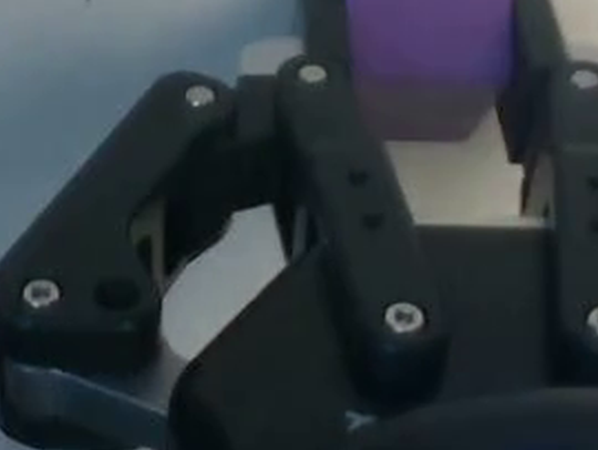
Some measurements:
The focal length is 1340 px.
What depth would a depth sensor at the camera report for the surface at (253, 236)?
Roughly 28.3 cm

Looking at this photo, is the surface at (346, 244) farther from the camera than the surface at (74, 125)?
No

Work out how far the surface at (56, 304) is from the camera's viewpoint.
Roughly 15.4 cm

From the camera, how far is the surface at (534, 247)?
Roughly 15.7 cm

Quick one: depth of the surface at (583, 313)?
Roughly 14.0 cm

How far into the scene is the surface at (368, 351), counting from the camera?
Roughly 13.6 cm

